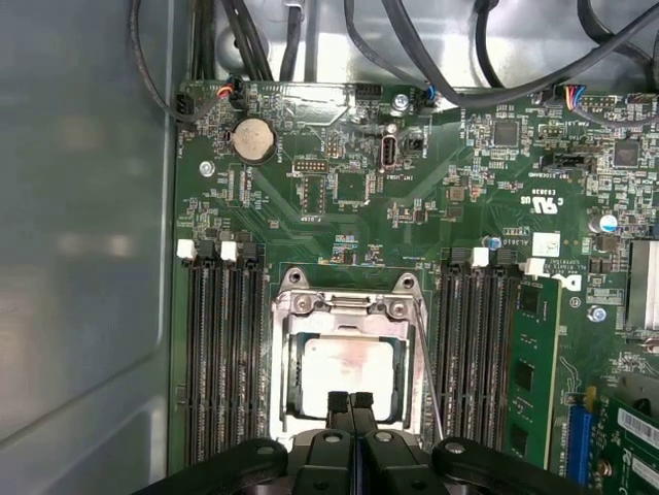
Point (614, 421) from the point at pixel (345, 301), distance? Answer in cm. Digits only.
12.7
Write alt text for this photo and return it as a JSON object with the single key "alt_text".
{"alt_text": "Overhead view of a green computer motherboard in a metal case, with a black gripper reaching toward the processor socket."}
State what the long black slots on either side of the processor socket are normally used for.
Holding memory modules (RAM)
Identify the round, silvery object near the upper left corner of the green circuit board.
It is a coin cell battery.
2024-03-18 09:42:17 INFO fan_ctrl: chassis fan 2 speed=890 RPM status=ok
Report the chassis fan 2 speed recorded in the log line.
The log line records a chassis fan 2 speed of 890 RPM.
